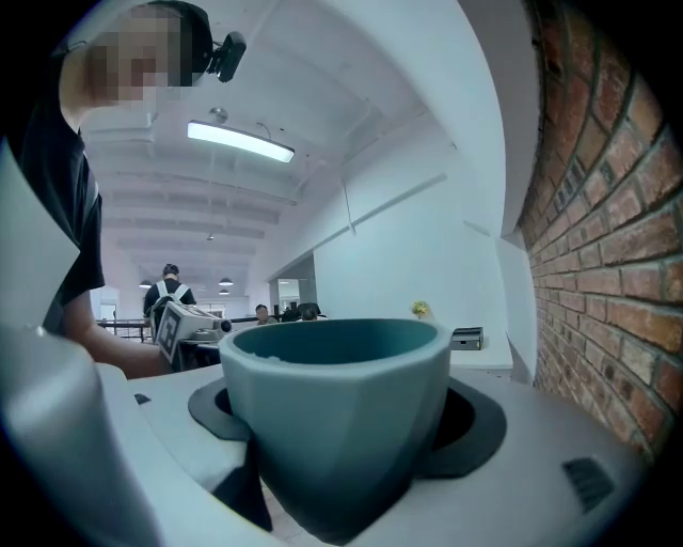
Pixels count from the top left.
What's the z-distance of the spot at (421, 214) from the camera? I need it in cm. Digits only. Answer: 140.8
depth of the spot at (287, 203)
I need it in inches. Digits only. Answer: 127.5
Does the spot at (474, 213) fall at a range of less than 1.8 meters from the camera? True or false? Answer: true
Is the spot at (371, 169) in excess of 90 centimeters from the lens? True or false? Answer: true
